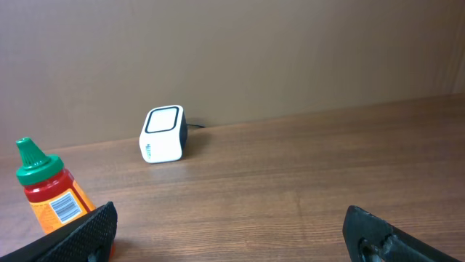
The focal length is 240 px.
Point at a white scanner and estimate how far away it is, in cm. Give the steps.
Position in the image: (163, 135)
Edge pixels: (140, 134), (187, 134)
Apparent span = 187 - 140 = 47 px
Physical span: about 10.1 cm
Distance = focal length * physical span / apparent span = 240 * 10.1 / 47 = 51.6 cm
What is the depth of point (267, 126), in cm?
59.2
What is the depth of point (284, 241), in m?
0.292
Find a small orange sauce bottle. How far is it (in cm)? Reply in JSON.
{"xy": [50, 196], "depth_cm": 15.9}
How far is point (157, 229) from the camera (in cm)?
34.3
